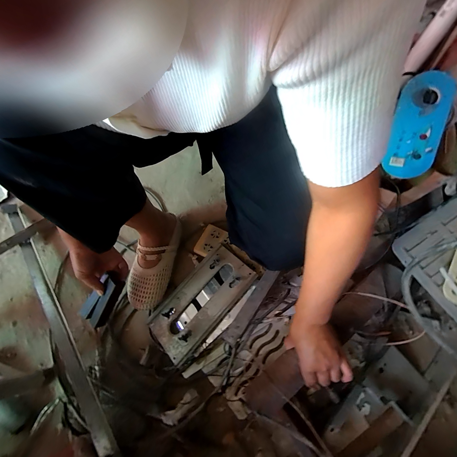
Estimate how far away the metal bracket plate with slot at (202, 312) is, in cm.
53.1
